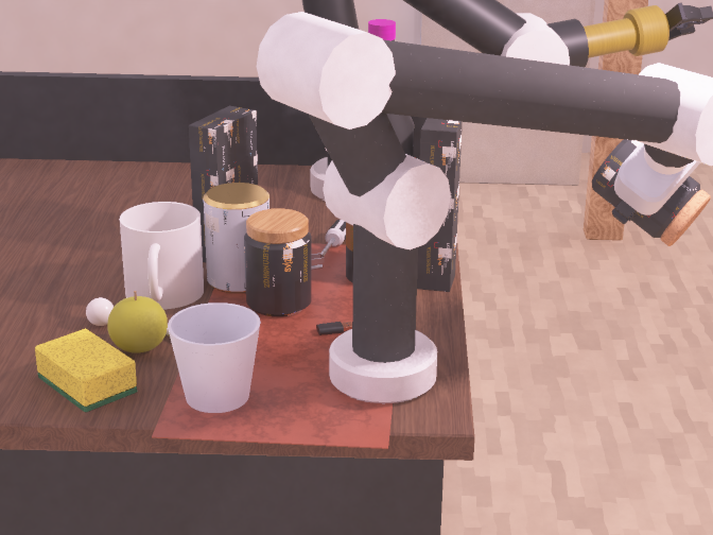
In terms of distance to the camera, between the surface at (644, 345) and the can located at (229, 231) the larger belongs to the surface at (644, 345).
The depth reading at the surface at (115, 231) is 157 centimetres.
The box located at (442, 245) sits 140 centimetres from the camera.
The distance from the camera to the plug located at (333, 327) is 132 centimetres.
